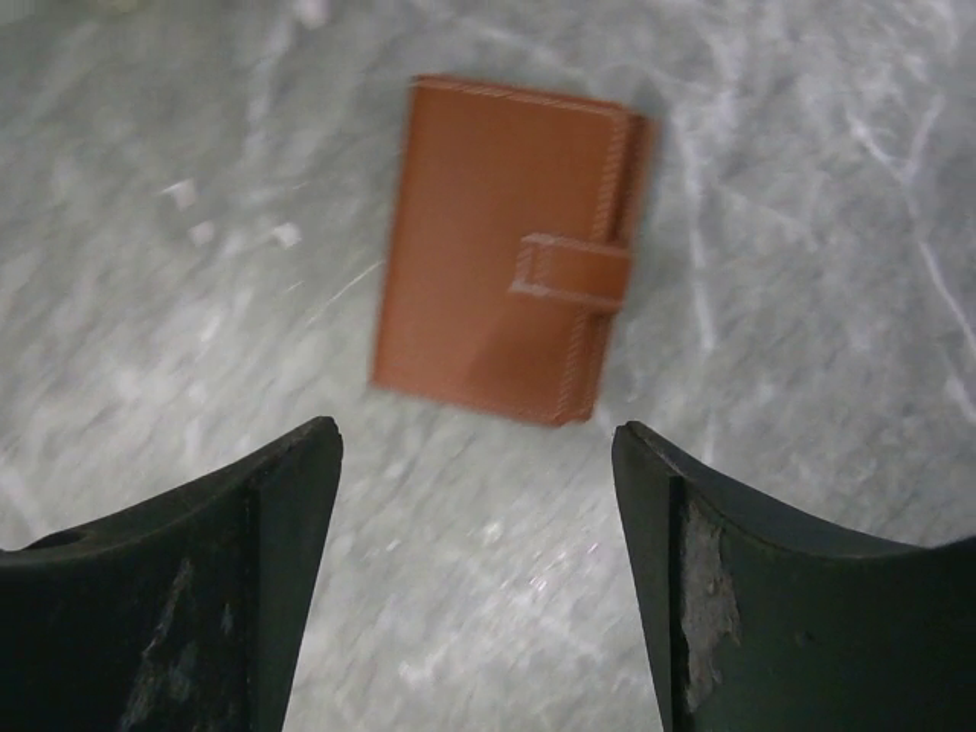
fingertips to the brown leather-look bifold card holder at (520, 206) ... 7.6 centimeters
